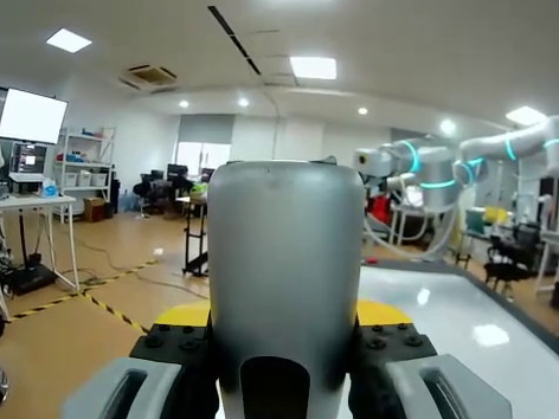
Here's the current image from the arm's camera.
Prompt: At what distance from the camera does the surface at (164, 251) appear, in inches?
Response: That's 113 inches.

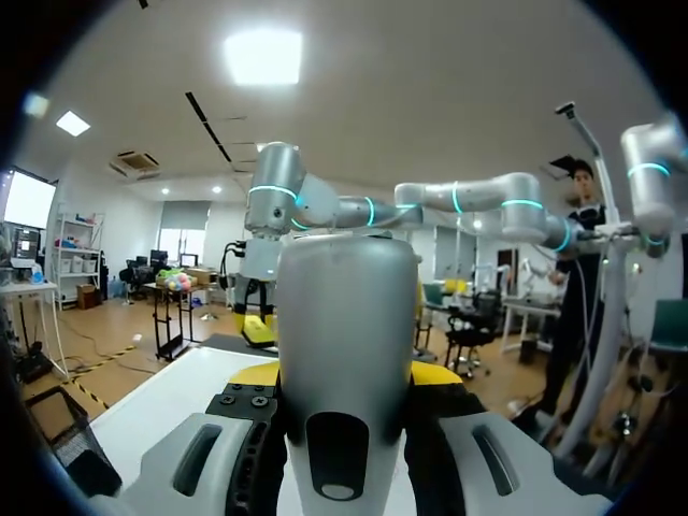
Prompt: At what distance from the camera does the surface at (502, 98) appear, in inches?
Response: That's 51 inches.

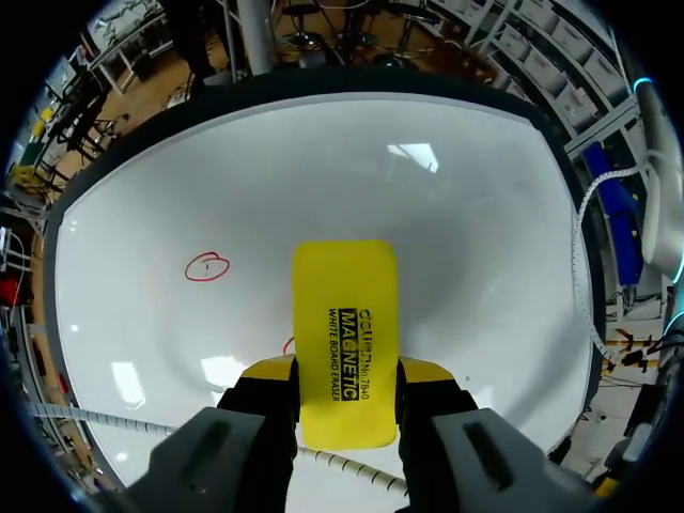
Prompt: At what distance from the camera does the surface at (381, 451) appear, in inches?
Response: That's 6 inches.

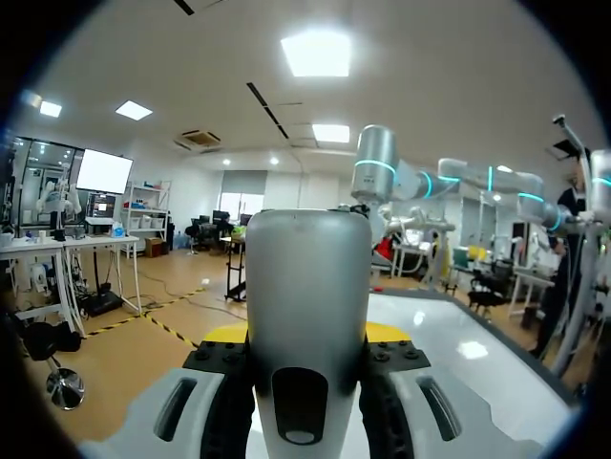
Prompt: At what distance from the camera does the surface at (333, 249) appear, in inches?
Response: That's 3 inches.

